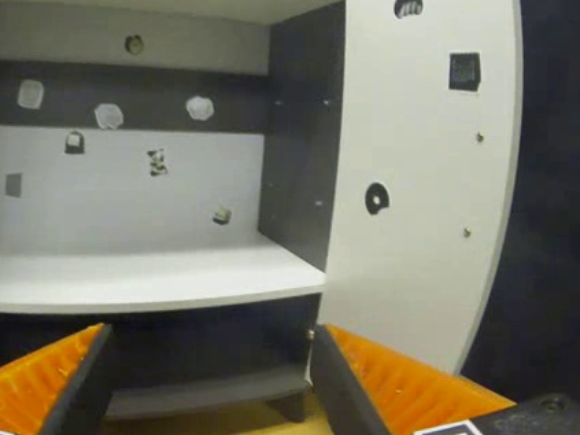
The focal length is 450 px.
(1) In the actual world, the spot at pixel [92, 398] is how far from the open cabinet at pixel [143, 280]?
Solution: My estimate is 45cm.
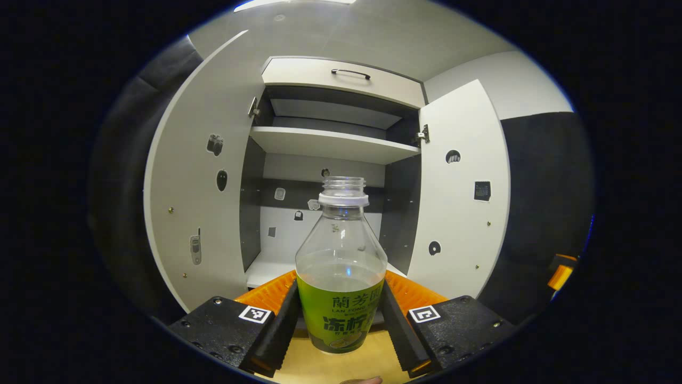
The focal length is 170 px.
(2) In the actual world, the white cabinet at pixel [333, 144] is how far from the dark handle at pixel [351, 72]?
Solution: My estimate is 27cm.
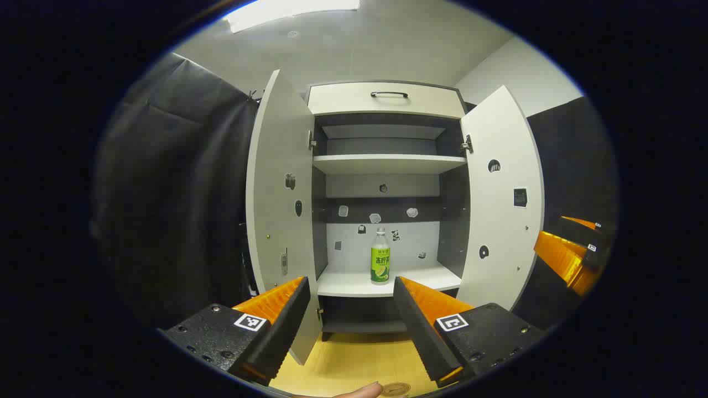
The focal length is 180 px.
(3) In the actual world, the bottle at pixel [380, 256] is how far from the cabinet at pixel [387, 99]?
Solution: My estimate is 56cm.
